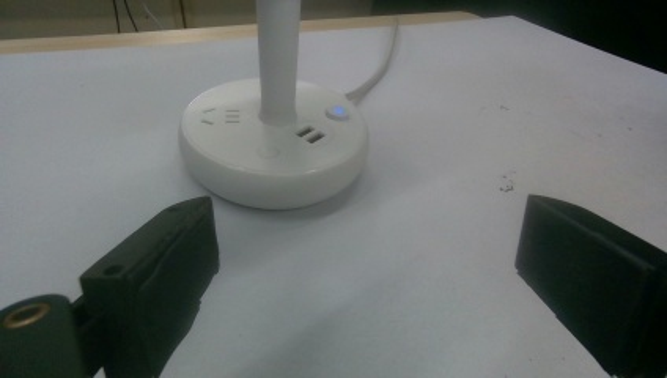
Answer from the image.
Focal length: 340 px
(1) Give me the depth of point (430, 161). Roughly is fine.
Solution: 25 centimeters.
(2) Could you figure out which of point (567, 131) and point (433, 219) is farther away?
Solution: Point (567, 131).
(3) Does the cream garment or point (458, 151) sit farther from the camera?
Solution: No cream garment visible.
(4) Guess how far the thin stem is from the lens. Roughly is fine.
Solution: 18 centimeters.
(5) Point to any sockets.
Solution: (310, 136)
